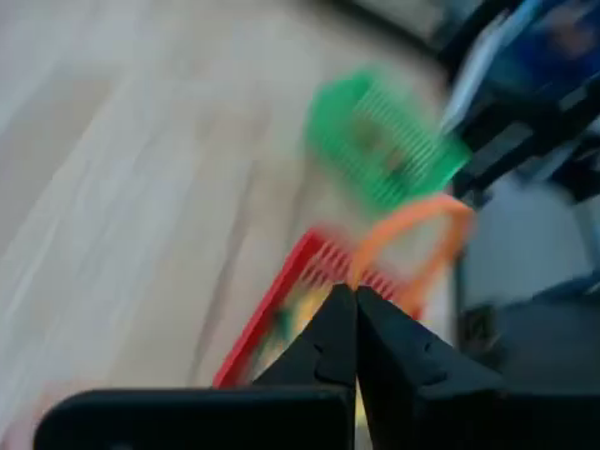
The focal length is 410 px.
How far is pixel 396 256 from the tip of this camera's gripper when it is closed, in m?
0.302

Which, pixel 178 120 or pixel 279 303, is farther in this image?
pixel 178 120

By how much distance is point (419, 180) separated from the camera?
44.5 centimetres

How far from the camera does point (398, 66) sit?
57.1cm

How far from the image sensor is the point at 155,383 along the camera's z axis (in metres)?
0.265

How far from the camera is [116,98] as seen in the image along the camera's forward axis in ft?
1.176

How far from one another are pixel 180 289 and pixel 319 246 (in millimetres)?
111

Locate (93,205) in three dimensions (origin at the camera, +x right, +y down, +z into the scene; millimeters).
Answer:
(-153, -14, 305)

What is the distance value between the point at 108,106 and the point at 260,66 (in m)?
0.174

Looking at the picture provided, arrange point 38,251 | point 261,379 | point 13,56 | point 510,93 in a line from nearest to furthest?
point 261,379 < point 38,251 < point 13,56 < point 510,93

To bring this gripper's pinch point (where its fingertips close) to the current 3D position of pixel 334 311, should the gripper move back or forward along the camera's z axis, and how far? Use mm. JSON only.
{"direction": "back", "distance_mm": 22}

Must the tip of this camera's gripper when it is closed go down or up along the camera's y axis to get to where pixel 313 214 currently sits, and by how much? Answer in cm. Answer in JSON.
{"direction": "up", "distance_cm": 3.0}

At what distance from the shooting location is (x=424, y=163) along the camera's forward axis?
45.8 centimetres

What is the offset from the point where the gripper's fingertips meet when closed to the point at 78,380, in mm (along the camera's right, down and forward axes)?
(-149, 75, 140)

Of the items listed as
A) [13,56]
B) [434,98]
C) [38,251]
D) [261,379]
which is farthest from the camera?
[434,98]

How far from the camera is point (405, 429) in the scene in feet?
0.204

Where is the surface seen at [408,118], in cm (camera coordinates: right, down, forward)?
(12.4, -12.2, 45.9)

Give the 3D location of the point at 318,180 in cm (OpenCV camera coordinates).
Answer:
(1.8, -4.4, 40.7)

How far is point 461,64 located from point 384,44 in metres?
0.119

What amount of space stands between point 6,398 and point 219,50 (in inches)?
14.24

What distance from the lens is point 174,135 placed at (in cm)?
36.4

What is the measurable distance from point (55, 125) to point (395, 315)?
0.334m

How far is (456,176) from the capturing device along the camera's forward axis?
515mm

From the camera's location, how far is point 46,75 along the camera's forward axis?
1.119ft

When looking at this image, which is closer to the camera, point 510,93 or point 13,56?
point 13,56

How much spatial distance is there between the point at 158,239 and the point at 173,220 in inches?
0.80

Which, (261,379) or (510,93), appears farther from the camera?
(510,93)
